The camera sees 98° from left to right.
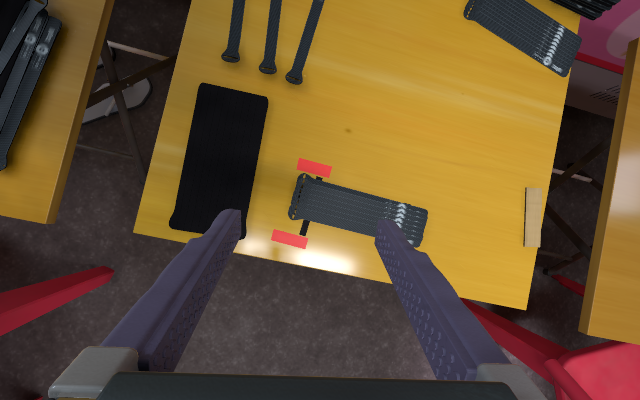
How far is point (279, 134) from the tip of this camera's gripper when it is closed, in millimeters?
261

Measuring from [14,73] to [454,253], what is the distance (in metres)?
0.641

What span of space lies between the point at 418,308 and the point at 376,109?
36.2cm

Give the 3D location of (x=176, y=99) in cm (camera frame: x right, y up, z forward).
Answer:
(-19.7, 13.8, 38.0)

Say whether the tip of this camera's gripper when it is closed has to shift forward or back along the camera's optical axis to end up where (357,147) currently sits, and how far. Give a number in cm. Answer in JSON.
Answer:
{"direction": "forward", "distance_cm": 24.5}

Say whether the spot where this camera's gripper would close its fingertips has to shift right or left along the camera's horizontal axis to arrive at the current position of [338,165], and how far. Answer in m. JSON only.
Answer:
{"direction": "right", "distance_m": 0.033}

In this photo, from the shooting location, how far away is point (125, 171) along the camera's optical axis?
851mm

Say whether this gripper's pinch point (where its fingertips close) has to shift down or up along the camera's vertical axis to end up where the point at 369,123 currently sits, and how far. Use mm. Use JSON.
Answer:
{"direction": "up", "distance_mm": 131}

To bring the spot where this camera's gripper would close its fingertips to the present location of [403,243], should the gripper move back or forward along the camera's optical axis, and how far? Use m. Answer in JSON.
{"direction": "back", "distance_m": 0.029}

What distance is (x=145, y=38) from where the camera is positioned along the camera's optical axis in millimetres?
866

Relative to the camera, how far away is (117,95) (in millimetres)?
633

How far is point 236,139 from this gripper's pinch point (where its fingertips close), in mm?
265

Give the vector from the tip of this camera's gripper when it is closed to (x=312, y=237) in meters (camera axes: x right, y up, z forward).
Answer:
(-0.005, -0.038, 0.234)

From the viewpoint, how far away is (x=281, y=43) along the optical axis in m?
0.400

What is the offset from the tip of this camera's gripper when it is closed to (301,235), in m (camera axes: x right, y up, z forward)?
(-0.020, -0.035, 0.232)

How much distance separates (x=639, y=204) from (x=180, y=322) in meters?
0.707

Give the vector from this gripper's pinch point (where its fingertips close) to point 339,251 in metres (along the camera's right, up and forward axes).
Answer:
(0.035, -0.059, 0.239)

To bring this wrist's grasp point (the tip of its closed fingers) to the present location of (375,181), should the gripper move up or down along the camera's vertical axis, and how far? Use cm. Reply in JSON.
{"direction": "up", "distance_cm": 4.4}

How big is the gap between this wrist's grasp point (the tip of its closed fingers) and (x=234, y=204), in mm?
245

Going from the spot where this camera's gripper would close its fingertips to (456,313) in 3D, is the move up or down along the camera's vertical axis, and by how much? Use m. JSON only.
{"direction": "down", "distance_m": 0.022}
